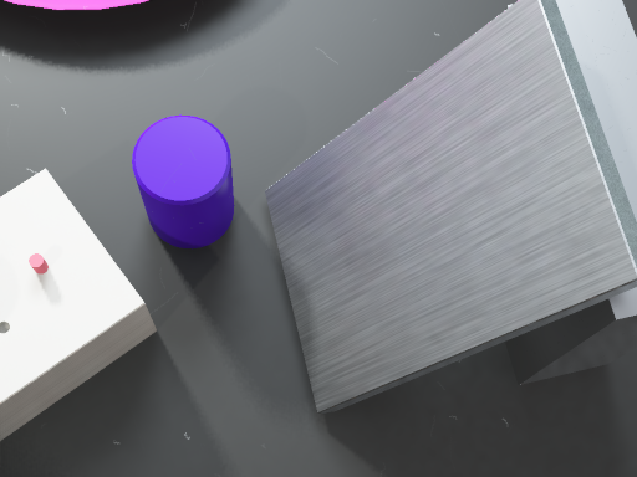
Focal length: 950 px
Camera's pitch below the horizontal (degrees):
71 degrees
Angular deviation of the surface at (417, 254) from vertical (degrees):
34 degrees
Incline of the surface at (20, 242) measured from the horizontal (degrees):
0 degrees
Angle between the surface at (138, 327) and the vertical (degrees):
0 degrees
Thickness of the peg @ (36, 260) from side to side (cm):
0.5 centimeters
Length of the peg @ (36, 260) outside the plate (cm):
0.9 centimeters
